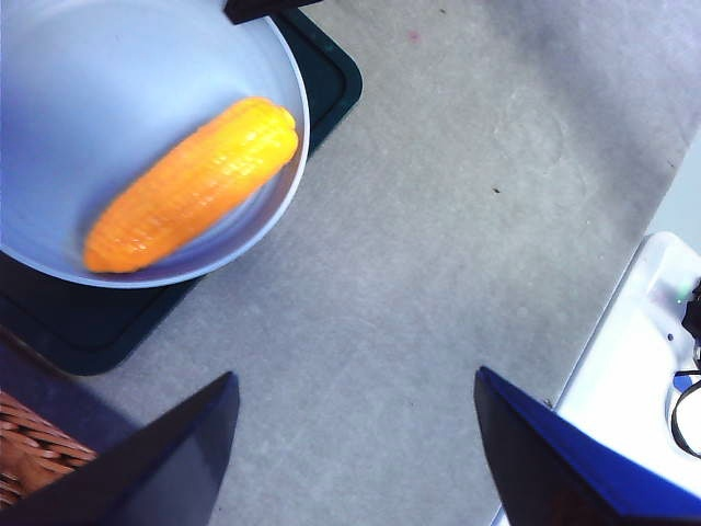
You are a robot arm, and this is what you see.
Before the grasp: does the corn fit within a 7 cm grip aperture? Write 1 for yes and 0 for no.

1

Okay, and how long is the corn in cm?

13.5

